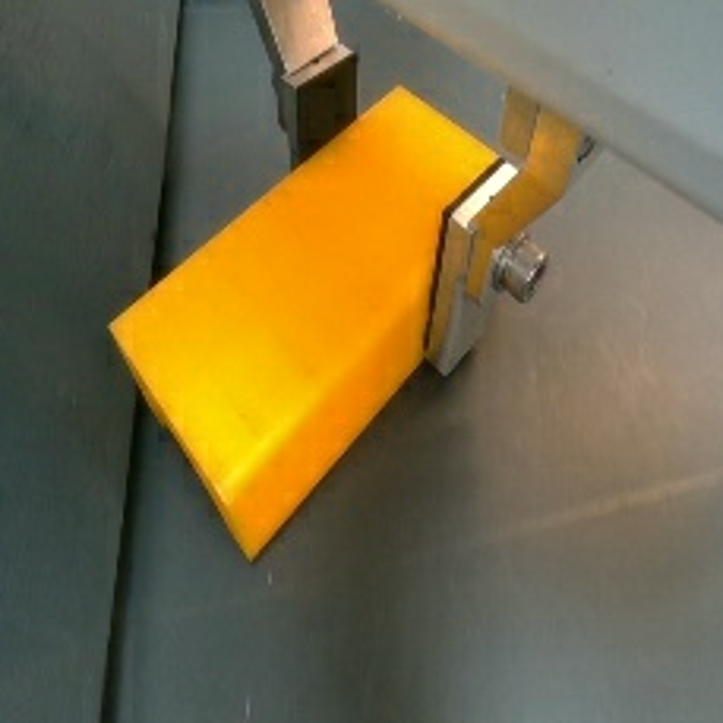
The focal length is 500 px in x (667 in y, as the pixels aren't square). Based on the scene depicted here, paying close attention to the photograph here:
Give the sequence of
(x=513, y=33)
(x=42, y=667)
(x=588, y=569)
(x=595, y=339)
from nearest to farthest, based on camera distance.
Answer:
1. (x=513, y=33)
2. (x=42, y=667)
3. (x=588, y=569)
4. (x=595, y=339)

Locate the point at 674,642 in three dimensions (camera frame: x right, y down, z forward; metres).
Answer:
(0.069, 0.046, 0.108)

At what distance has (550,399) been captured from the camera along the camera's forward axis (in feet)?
0.455

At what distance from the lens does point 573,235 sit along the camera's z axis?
6.65 inches

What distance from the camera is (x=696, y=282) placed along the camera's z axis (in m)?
0.157

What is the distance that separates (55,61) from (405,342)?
140mm

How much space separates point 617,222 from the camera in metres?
0.171

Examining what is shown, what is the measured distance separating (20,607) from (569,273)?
0.526ft

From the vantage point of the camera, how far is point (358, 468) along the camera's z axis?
0.131 meters

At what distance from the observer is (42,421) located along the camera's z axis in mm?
112

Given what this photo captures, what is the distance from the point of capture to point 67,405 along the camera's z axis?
11.8 centimetres

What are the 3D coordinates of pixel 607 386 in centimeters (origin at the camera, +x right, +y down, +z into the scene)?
(6.9, 0.5, 14.0)

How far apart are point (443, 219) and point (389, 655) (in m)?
0.074

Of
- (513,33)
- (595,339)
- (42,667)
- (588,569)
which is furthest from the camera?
(595,339)

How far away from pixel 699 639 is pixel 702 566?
0.013 m

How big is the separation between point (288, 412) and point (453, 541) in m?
0.049

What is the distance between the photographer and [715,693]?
0.104 meters

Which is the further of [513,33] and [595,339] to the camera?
[595,339]

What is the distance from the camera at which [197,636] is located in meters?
0.112

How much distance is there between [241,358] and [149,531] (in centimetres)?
4.8

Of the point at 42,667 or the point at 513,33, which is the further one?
the point at 42,667

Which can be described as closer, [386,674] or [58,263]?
[386,674]

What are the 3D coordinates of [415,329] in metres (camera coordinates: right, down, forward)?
(0.013, -0.006, 0.124)
